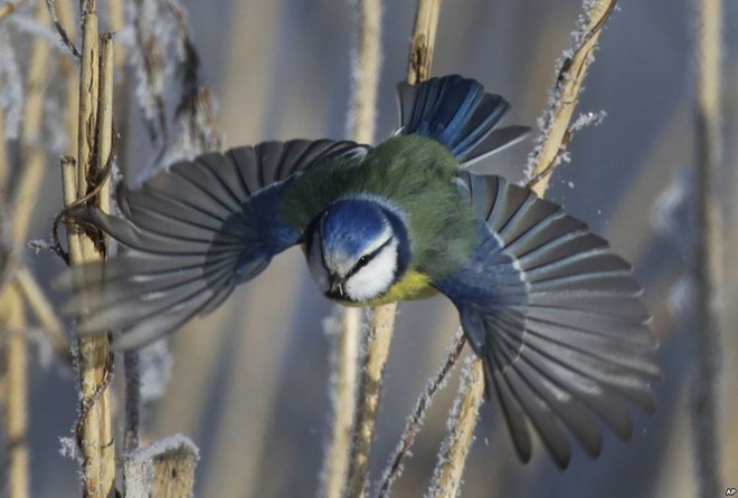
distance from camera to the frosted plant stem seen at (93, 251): 0.401 m
